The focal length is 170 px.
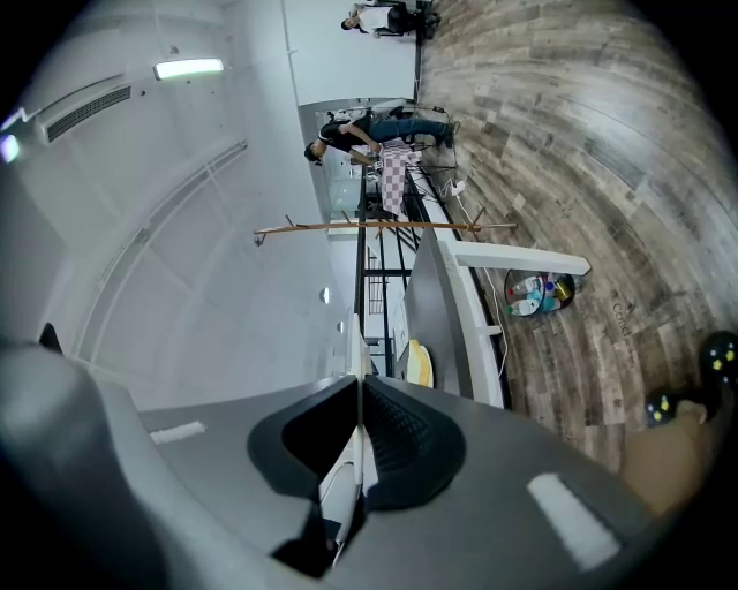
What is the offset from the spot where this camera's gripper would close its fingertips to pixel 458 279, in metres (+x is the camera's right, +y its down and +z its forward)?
(0.217, -0.081, 0.255)

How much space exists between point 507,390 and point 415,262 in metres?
1.08

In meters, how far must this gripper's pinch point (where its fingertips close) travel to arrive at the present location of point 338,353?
7.04

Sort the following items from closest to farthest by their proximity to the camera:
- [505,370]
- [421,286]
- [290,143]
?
[421,286], [505,370], [290,143]

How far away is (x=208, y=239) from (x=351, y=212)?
4005 millimetres

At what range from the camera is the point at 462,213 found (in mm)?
1452

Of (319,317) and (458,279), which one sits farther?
(319,317)

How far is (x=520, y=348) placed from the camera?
2.596 feet

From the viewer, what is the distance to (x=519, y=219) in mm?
787

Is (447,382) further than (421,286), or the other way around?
(421,286)

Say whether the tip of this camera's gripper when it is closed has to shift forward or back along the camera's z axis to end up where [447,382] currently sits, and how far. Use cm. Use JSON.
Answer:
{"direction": "forward", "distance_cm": 15.7}

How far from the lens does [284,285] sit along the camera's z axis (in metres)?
4.46

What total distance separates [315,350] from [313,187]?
471.2cm

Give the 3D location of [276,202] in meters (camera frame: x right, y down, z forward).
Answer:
(-2.104, -2.146, 3.648)

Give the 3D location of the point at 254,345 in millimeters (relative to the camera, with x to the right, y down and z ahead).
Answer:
(-2310, 1123, 3233)

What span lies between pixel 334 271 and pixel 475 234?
5142 mm

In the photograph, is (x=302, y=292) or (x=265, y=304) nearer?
(x=265, y=304)

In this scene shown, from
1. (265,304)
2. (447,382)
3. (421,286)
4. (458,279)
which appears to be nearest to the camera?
(447,382)

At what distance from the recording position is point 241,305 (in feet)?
9.95

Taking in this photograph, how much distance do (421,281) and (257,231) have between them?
118.2cm

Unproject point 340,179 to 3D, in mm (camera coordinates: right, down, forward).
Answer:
(-654, -3142, 4344)

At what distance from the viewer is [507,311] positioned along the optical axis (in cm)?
56.8

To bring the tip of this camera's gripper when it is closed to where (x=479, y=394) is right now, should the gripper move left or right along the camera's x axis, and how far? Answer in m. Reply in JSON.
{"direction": "right", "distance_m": 0.193}

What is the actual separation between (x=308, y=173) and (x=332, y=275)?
3452mm

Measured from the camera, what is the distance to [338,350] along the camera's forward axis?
6669 millimetres

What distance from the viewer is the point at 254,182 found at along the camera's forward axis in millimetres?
3202

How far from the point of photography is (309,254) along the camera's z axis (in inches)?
201.42
